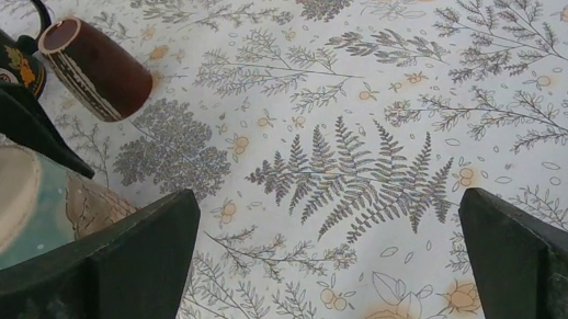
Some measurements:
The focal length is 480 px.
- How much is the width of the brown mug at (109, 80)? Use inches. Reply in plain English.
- The real width of the brown mug at (109, 80) is roughly 2.3 inches.
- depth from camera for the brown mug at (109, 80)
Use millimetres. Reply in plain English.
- Seen from the camera, the brown mug at (109, 80) lies at a depth of 421 millimetres.
